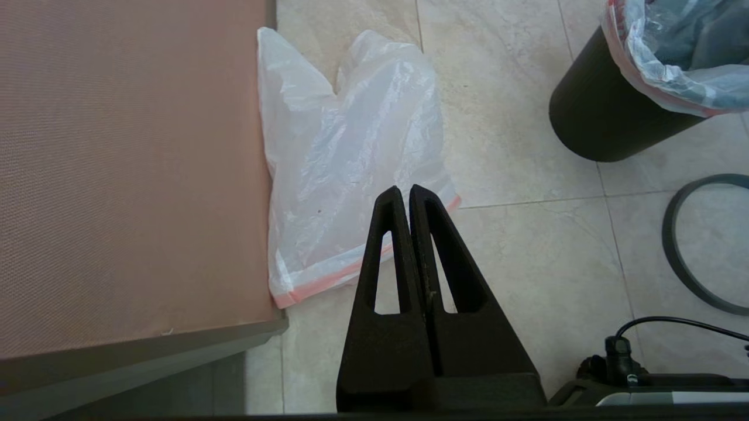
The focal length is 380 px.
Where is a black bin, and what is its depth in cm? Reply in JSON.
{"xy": [596, 117], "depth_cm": 62.9}
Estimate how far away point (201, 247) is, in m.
0.379
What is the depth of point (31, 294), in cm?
20.1
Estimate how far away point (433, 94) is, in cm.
60.3
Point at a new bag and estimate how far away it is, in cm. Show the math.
Location: (350, 163)
Edges: (268, 168), (442, 158)
Span in pixels = sqrt((442 - 268)^2 + (168 - 158)^2) = 174 px
Real span ≈ 27.2 cm
Depth = focal length * real span / span in pixels = 380 * 27.2 / 174 = 59.4 cm
